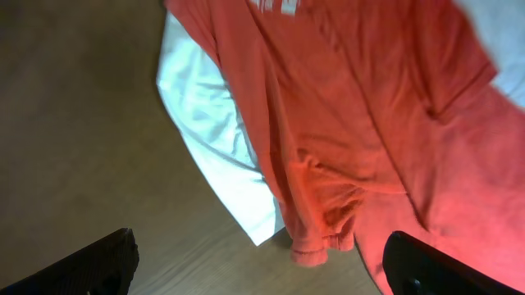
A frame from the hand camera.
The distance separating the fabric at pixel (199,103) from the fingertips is 22 cm.
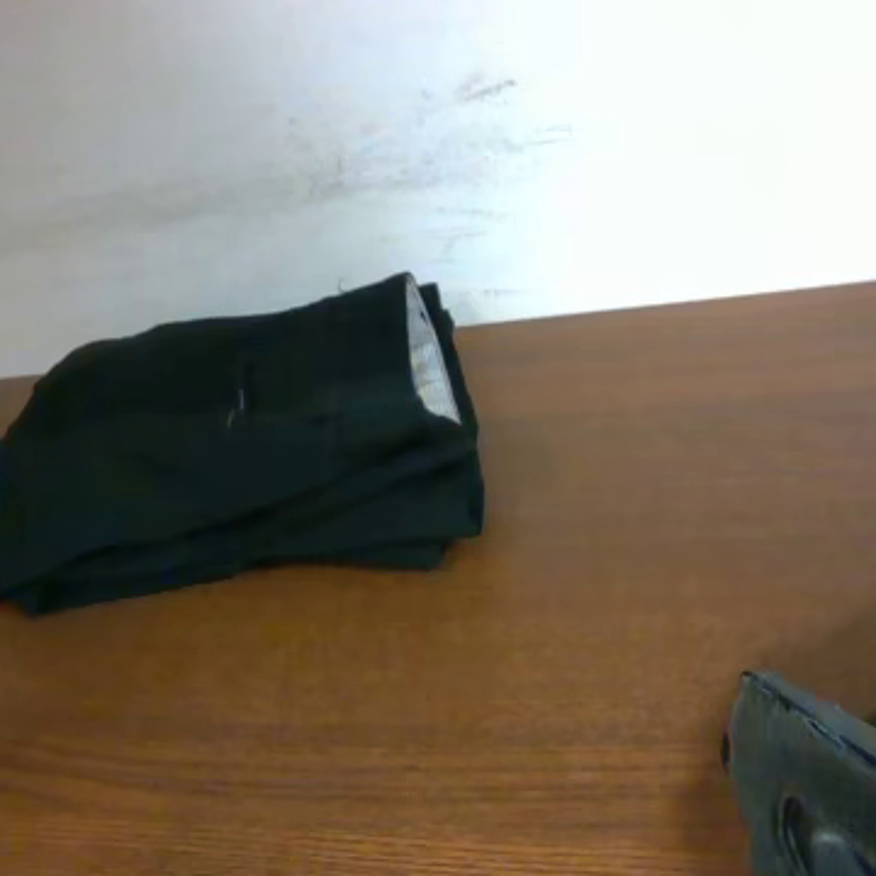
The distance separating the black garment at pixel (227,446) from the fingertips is 31 cm.
